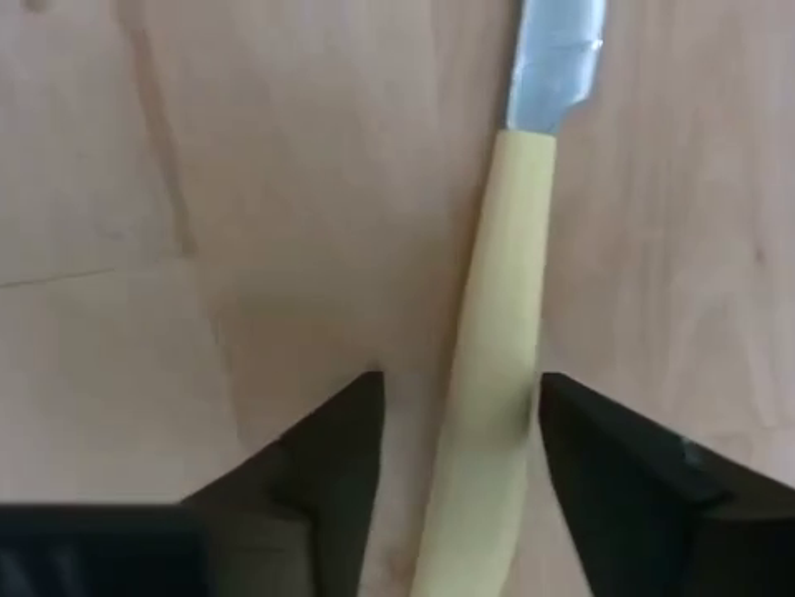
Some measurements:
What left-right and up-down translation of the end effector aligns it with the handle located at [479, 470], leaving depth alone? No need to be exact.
right 0 centimeters, down 1 centimeter
